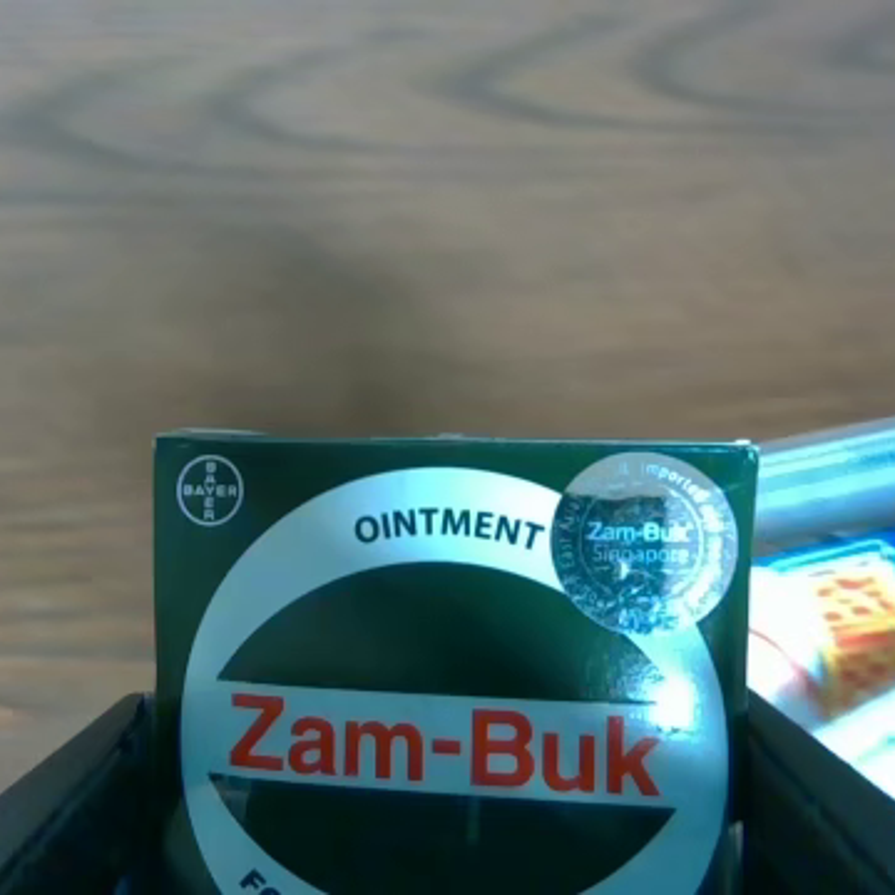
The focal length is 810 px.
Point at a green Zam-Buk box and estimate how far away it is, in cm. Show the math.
Location: (451, 605)
Opposite edges: (159, 662), (743, 673)
Size in the image = √((743 - 159)² + (673 - 662)²) = 584 px
True size ≈ 5.9 cm
Depth = focal length · true size / size in the image = 810 · 5.9 / 584 = 8.2 cm
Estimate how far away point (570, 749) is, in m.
0.08
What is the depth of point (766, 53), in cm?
40.1
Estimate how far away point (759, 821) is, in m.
0.07
